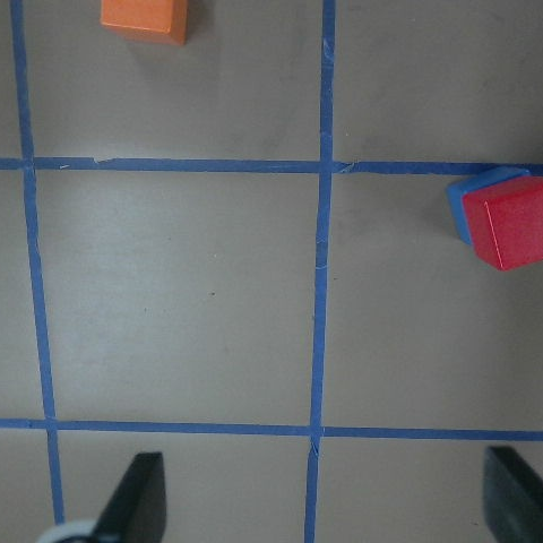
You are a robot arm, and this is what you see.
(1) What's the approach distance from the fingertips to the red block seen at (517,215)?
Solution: 19.2 cm
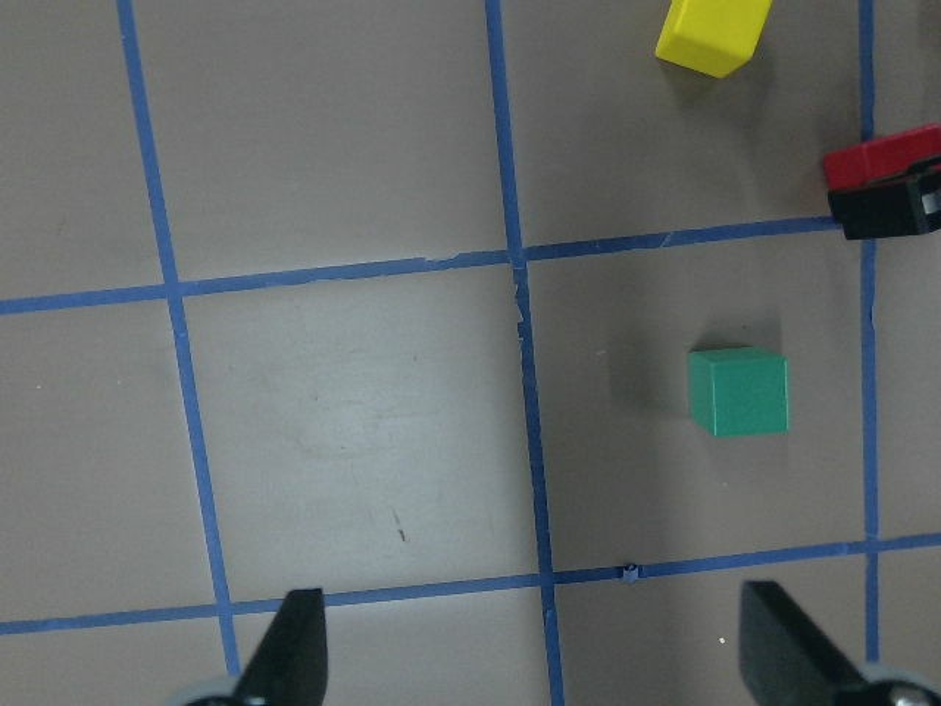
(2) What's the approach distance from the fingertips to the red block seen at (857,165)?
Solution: 28.2 cm
